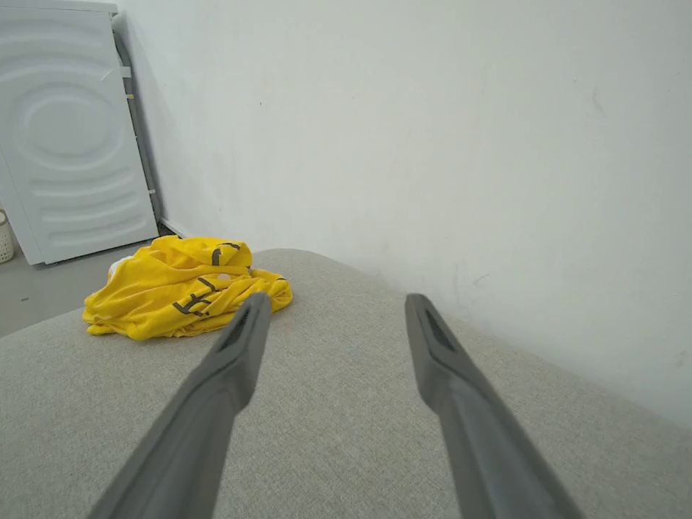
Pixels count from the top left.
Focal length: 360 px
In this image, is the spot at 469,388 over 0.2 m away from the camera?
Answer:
No
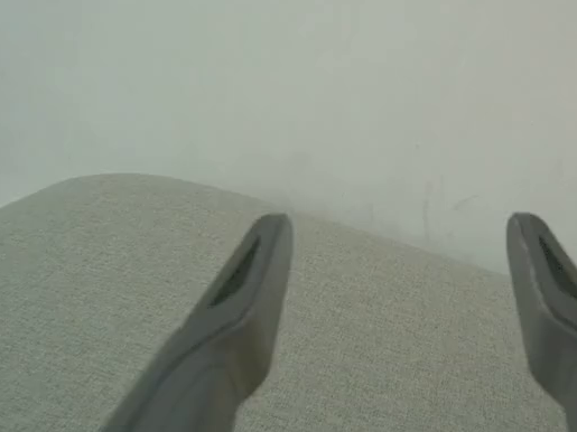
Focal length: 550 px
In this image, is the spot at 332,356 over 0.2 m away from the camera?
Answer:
Yes
